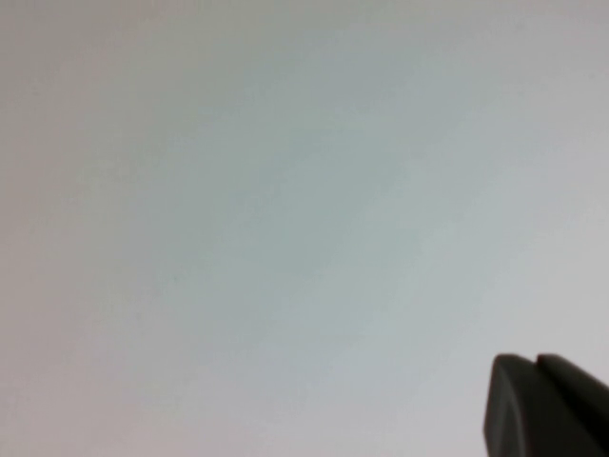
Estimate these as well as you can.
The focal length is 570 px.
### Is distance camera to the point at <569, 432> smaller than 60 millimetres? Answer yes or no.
No

